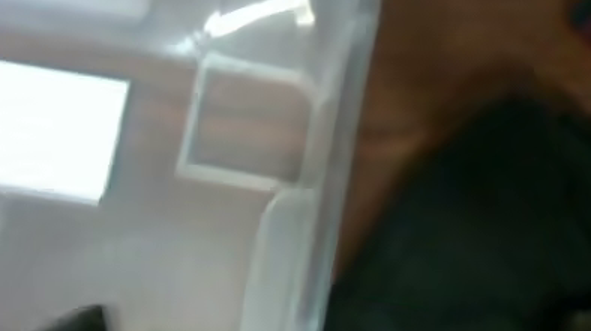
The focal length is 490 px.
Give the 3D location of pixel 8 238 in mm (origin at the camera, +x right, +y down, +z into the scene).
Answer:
(-170, 44, 303)

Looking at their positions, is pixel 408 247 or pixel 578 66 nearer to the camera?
pixel 408 247

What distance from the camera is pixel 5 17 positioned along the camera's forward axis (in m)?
0.317

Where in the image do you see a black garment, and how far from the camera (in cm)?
[507, 274], 24.1 cm

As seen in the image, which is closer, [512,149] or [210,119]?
[512,149]

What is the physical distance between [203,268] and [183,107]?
0.100 meters

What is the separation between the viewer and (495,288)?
0.241 m

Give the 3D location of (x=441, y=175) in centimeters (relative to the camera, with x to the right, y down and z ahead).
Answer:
(7.9, 0.6, 25.6)

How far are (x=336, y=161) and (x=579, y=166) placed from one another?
0.449 ft

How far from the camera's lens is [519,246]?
0.796 feet

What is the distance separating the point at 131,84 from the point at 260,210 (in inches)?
4.42

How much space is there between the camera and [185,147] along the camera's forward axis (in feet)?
1.004

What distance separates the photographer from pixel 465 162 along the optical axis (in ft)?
0.837

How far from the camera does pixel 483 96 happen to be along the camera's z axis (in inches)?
11.95

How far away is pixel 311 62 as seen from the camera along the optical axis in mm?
306

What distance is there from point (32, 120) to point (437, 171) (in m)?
0.244

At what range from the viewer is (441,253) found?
24.5cm
